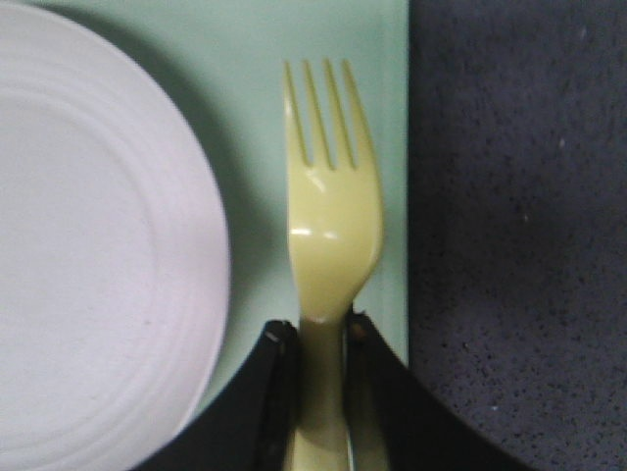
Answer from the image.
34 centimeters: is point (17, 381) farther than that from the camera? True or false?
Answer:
False.
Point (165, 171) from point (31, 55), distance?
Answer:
7.5 centimeters.
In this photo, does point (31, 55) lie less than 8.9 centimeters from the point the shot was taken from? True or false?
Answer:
False.
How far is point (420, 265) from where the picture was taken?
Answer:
21.4 centimeters.
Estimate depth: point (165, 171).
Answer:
21.2 centimeters.
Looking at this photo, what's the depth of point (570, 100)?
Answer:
21.1 centimeters.
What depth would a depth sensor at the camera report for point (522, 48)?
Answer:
21.1 centimeters.
